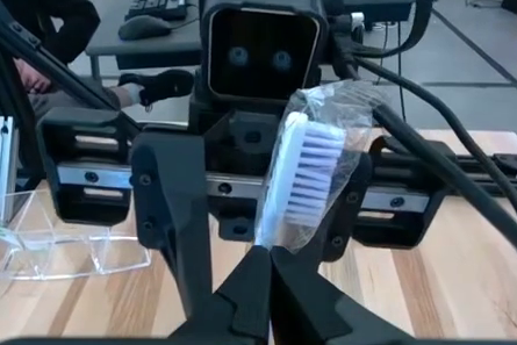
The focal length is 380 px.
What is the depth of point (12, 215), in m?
0.512
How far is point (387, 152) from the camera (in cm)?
17.7
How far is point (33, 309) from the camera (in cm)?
40.2
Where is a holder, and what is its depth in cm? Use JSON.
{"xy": [73, 251], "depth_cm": 46.3}
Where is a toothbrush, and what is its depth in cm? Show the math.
Location: (314, 141)
Edges: (271, 176), (329, 192)
Size in the image = √((329 − 271)² + (192 − 176)²) = 60 px
Real size ≈ 1.8 cm
Depth = focal length × real size ÷ size in the image = 380 × 1.8 ÷ 60 = 11.4 cm
